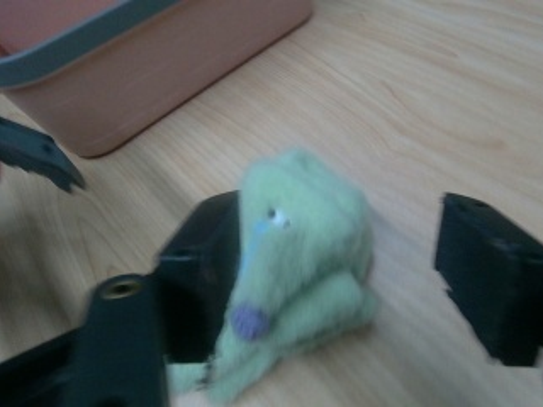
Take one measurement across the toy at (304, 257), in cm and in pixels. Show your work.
True size ≈ 10.4 cm
Edges: (255, 380), (337, 176)
Size in the image = √((337 - 255)² + (380 - 176)²) = 220 px
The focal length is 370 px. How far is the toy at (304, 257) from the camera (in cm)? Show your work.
Depth = focal length × true size / size in the image = 370 × 10.4 / 220 = 17.5 cm
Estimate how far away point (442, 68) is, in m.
0.277
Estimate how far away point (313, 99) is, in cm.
27.8
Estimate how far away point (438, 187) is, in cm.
21.9
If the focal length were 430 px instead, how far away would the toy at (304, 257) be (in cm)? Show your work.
Depth = focal length × true size / size in the image = 430 × 10.4 / 220 = 20.3 cm
